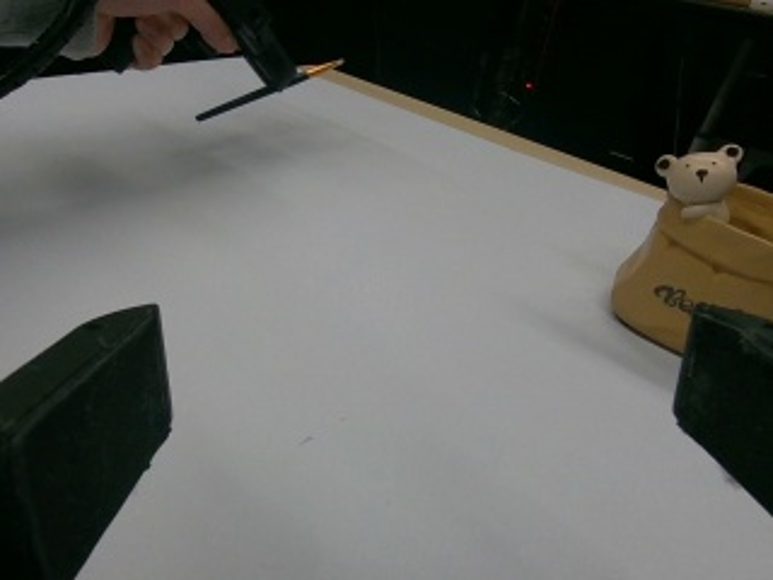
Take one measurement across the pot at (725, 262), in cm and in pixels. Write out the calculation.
Actual size ≈ 9.9 cm
Edge pixels: (644, 337), (760, 192)
Size in pixels = sqrt((760 - 644)^2 + (337 - 192)^2) = 186 px
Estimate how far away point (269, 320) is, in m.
0.276
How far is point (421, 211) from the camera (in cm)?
39.2
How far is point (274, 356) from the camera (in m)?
0.255
